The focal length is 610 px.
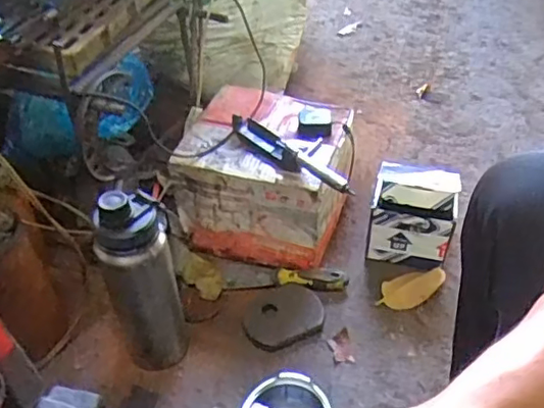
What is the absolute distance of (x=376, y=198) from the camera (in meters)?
0.88

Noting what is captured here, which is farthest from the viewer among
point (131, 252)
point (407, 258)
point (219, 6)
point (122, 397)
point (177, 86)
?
point (177, 86)

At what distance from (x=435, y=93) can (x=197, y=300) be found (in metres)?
0.72

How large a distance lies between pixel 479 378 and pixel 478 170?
0.87 m

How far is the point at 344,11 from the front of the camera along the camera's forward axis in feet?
5.09

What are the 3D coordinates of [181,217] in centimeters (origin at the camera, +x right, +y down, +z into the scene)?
(-13.5, 2.1, 93.9)

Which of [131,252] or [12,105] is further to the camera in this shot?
[12,105]

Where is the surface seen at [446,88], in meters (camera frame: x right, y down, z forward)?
(0.377, -0.251, 1.311)

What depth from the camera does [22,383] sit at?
0.35 m

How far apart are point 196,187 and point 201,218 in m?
0.06

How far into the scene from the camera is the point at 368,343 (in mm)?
830

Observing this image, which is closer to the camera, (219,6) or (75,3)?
(75,3)

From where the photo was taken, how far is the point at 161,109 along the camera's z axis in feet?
4.17

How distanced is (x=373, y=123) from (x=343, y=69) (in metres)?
0.20

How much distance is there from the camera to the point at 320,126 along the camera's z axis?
0.91 metres

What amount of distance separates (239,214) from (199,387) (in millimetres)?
243

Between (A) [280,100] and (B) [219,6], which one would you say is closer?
(A) [280,100]

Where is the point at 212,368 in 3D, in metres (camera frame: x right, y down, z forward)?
(-0.078, 0.218, 0.810)

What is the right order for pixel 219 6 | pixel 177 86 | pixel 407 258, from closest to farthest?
pixel 407 258
pixel 219 6
pixel 177 86

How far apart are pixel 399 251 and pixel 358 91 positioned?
0.49 metres

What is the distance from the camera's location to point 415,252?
906 mm

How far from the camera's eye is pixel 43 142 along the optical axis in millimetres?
995

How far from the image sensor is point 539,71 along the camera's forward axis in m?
1.33
